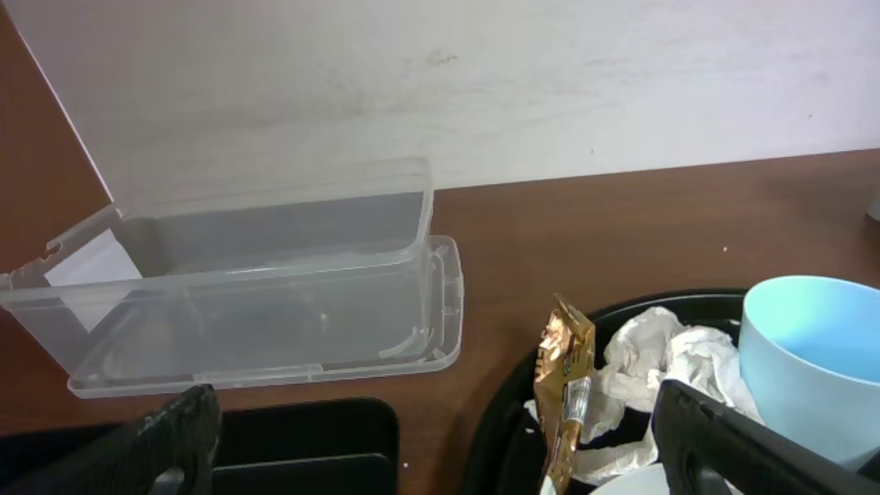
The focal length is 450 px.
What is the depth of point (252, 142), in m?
0.611
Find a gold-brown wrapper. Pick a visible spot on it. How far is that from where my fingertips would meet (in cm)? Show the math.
Where the fingertips would meet: at (437, 407), depth ≈ 9.5 cm
Gold-brown wrapper: at (567, 349), depth ≈ 28.2 cm
Ahead = object depth - fingertip depth = 28.2 - 9.5 = 18.7 cm
Right of the fingertips ≈ 8.0 cm
Down from the fingertips ≈ 3.0 cm
Straight-line distance = √(ahead² + right² + down²) = √(18.7² + 8.0² + 3.0²) = 20.6 cm
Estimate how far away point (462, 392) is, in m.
0.315
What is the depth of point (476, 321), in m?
0.380
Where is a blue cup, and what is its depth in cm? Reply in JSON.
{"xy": [811, 315], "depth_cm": 24.2}
